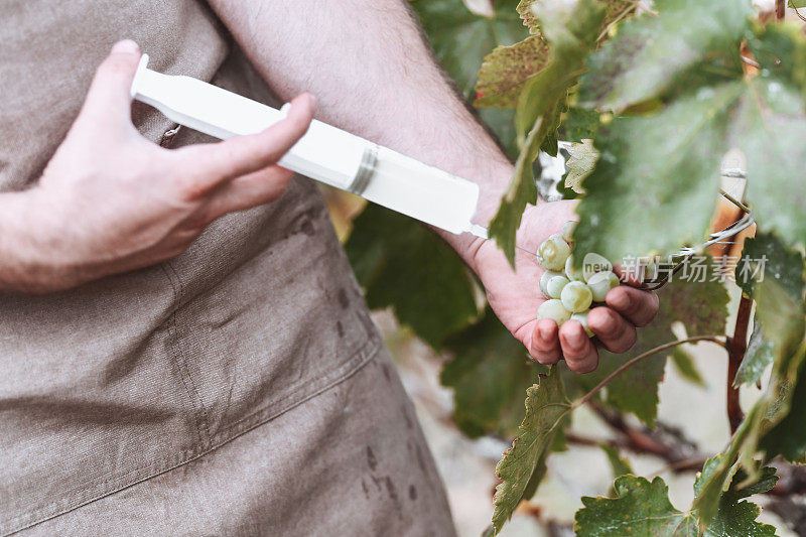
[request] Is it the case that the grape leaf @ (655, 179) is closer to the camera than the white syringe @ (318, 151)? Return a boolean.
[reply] true
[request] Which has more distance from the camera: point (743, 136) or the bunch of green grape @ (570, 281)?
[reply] the bunch of green grape @ (570, 281)
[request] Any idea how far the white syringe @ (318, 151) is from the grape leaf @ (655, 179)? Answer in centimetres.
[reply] roughly 20.7 cm
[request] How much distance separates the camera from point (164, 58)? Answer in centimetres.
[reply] roughly 67.4 cm
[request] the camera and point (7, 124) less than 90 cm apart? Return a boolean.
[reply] true
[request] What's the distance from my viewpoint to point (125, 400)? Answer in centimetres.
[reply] roughly 67.3 cm
